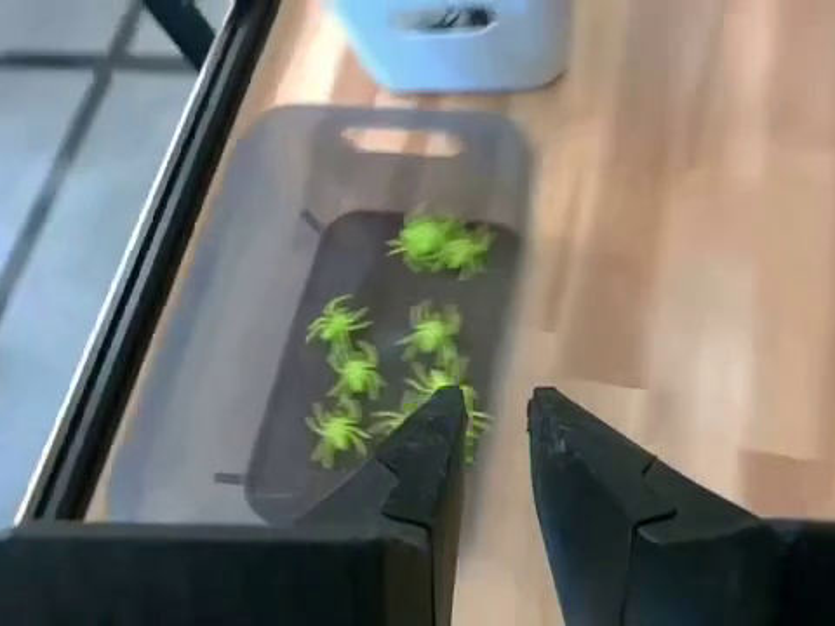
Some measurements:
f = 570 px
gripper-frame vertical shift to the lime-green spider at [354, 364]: 7 centimeters down
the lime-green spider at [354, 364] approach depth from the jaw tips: 17 centimeters
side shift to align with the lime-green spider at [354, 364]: 6 centimeters to the left
